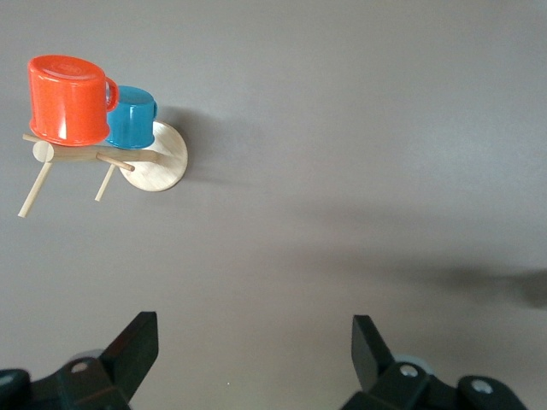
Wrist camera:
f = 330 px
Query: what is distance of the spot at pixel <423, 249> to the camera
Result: 25.1 inches.
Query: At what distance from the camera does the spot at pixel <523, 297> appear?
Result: 25.4 inches.
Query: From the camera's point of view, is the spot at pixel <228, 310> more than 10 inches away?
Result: Yes.
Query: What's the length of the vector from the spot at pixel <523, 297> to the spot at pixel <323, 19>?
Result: 25.7 inches.
